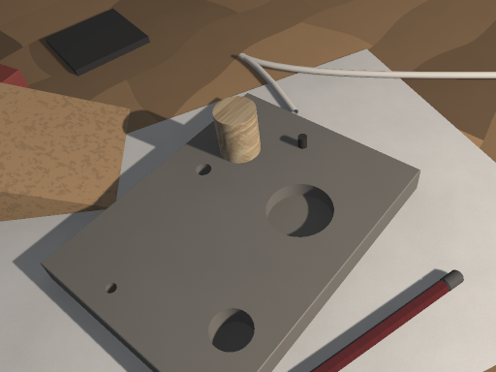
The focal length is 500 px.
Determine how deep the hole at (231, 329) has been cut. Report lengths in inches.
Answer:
0.6 in
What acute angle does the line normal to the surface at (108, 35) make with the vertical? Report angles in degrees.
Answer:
0°
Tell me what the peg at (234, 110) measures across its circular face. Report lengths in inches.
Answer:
1.0 in
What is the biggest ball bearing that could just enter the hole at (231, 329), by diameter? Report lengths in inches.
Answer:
0.9 in
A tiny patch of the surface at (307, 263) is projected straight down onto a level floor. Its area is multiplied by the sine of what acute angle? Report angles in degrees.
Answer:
90°
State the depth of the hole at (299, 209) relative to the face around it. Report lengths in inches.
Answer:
0.4 in
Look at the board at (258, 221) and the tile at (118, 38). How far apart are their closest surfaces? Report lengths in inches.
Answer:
5.5 in
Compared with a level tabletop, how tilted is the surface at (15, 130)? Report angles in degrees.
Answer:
24°
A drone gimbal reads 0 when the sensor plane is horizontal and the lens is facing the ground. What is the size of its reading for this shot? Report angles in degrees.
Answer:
42°
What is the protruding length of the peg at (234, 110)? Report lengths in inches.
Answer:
1.2 in
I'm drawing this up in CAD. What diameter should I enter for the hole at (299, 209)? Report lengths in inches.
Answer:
1.5 in
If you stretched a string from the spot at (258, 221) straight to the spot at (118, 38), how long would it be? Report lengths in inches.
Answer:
10.1 in
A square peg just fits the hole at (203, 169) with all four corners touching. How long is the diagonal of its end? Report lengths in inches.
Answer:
0.4 in
